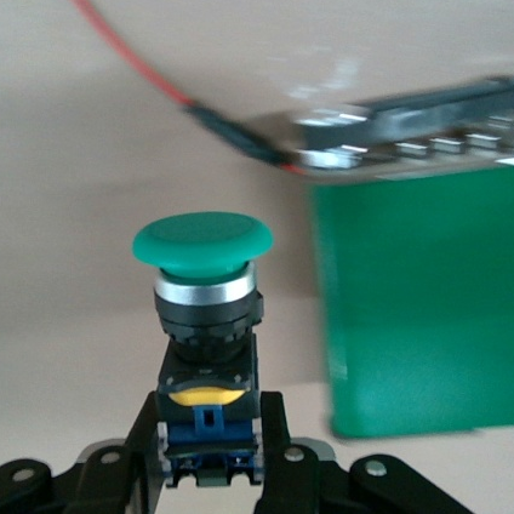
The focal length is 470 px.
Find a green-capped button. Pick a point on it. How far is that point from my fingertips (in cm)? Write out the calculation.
Where the fingertips would meet: pixel (215, 418), depth ≈ 16.4 cm
Green-capped button: pixel (196, 246), depth ≈ 12.0 cm
Ahead = object depth - fingertip depth = 12.0 - 16.4 = -4.4 cm
Right of the fingertips ≈ -0.2 cm
Down from the fingertips ≈ -6.1 cm
Straight-line distance = sqrt(ahead^2 + right^2 + down^2) = sqrt((-4.4)^2 + (-0.2)^2 + (-6.1)^2) = 7.5 cm
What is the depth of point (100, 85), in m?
0.244
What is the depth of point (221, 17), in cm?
22.9
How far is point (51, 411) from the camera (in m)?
0.349
